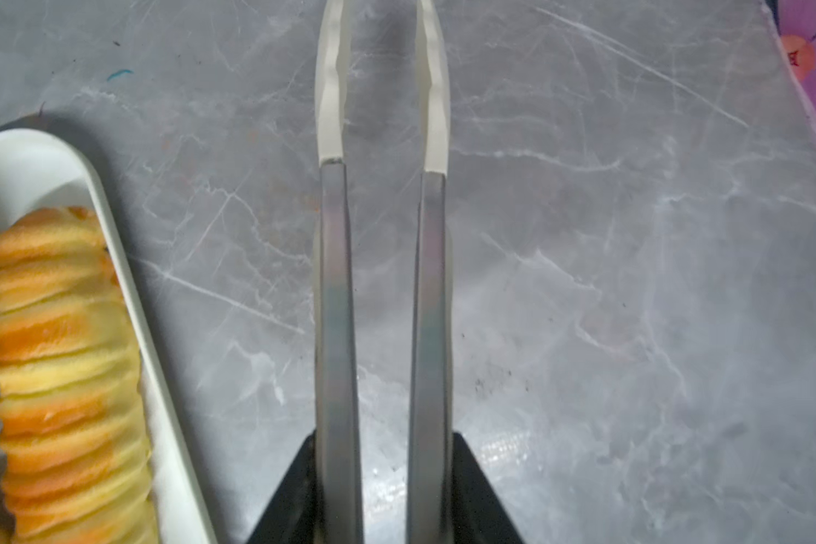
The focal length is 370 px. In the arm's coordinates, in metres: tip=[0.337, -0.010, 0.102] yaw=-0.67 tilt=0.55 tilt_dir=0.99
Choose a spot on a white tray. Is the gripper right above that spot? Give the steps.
White tray: at (12, 173)
Spot straight below the gripper: (378, 452)
Gap right in the image ≈ -0.184 m
Gap up in the image ≈ 0.089 m
Image right, in the arm's axes = (cos(yaw), sin(yaw)) = (cos(-0.67), sin(-0.67)) = (0.784, -0.621)
Image up, in the arm's axes = (-sin(yaw), cos(yaw)) = (0.621, 0.784)
Move = gap right * image right + gap up * image up = -0.184 * (0.784, -0.621) + 0.089 * (0.621, 0.784) = (-0.089, 0.184) m
Goal = tip + move = (0.337, -0.010) + (-0.089, 0.184) = (0.248, 0.174) m
Distance to move = sqrt((-0.089)^2 + 0.184^2) = 0.204 m
Lined up (within 0.02 m)? 0.204 >= 0.02, so no
